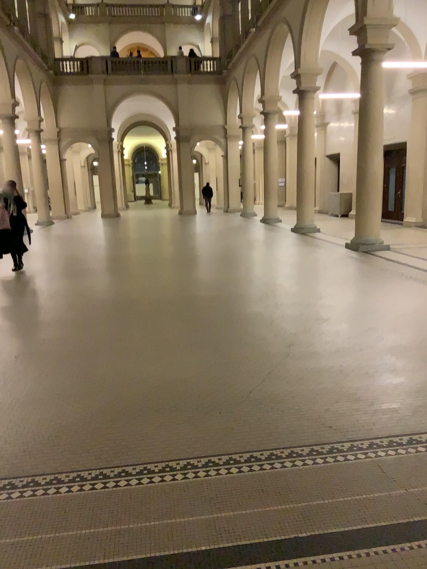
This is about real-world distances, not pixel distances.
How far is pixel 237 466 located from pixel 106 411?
3.73ft

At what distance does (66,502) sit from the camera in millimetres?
2400

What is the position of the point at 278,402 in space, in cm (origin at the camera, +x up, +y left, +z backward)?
(-90, -47, -342)

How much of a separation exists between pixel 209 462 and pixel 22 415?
57.1 inches

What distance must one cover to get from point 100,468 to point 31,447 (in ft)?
1.78

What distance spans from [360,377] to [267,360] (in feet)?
2.72

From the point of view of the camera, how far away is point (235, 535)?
7.02ft

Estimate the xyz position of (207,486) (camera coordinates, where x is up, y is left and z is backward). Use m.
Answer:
(-1.10, 0.03, -2.49)

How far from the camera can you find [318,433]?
2973 millimetres

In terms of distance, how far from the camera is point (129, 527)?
2219 millimetres

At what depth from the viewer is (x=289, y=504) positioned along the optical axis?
233 cm

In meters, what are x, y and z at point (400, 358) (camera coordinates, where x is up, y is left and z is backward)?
(-0.69, -1.63, -4.11)

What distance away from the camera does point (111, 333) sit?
196 inches

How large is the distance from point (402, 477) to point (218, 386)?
1.57 meters

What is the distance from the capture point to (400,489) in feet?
7.91

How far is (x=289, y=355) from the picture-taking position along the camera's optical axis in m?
4.28

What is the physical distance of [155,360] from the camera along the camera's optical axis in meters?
4.27
